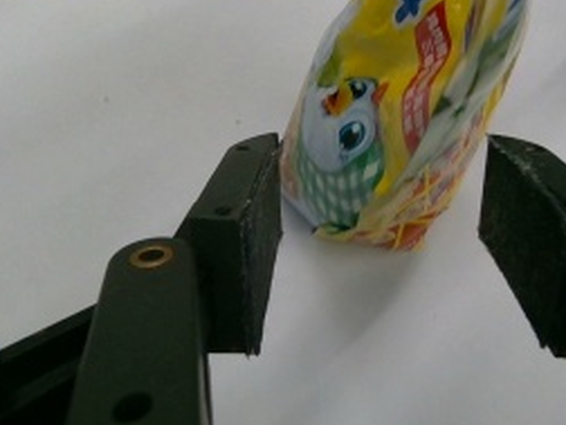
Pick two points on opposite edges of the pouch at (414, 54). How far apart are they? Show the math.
Physical size ≈ 5.5 cm
Edge pixels: (336, 20), (501, 92)
Size in the image = sqrt((501 - 336)^2 + (92 - 20)^2) = 180 px
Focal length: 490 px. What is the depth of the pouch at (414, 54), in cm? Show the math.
Distance = focal length * physical size / size in the image = 490 * 5.5 / 180 = 15.0 cm
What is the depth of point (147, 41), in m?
0.24
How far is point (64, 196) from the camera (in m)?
0.19
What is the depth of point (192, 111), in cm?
22.5
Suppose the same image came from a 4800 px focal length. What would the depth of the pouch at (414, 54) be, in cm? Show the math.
Distance = focal length * physical size / size in the image = 4800 * 5.5 / 180 = 146.7 cm
